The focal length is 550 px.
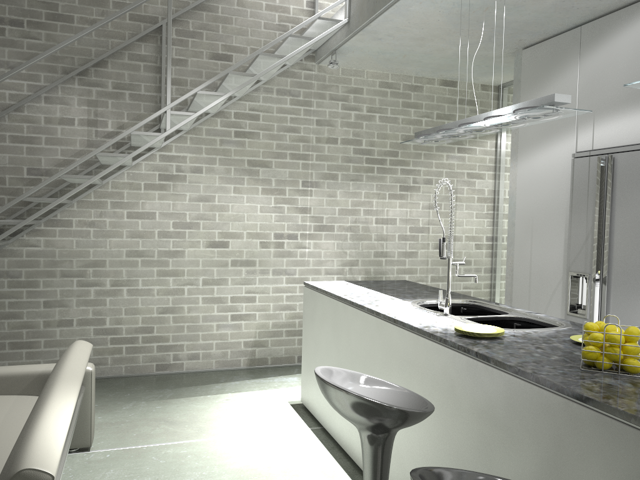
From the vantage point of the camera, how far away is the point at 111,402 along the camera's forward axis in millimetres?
4329

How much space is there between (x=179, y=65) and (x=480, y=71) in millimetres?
2951

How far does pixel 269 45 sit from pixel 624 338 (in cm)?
342

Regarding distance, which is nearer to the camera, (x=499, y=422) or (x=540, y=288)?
(x=499, y=422)

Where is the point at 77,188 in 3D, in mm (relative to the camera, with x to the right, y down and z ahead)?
(-1744, -370, 3982)

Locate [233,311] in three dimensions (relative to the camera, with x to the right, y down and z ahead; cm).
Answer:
(-83, 69, 532)

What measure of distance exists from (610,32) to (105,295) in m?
4.54

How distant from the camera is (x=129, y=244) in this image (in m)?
4.99

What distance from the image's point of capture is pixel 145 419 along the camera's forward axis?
158 inches

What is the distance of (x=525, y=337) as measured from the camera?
8.11 ft

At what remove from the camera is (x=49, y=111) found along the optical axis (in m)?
4.73

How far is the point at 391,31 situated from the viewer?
4.47 m

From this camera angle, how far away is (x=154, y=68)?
16.4 feet

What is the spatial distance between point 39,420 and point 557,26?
169 inches

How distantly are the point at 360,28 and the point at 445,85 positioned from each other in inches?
72.7

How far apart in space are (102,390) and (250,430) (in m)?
1.55

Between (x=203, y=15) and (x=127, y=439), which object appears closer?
(x=127, y=439)

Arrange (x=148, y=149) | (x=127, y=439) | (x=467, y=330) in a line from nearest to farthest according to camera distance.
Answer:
(x=467, y=330), (x=127, y=439), (x=148, y=149)

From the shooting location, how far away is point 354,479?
3.17 m

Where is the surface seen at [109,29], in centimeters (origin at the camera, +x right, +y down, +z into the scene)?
(-184, -184, 485)

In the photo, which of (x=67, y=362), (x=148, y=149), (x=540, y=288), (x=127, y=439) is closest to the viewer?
(x=67, y=362)

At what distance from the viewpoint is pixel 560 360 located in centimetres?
207

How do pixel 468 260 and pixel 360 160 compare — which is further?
pixel 468 260
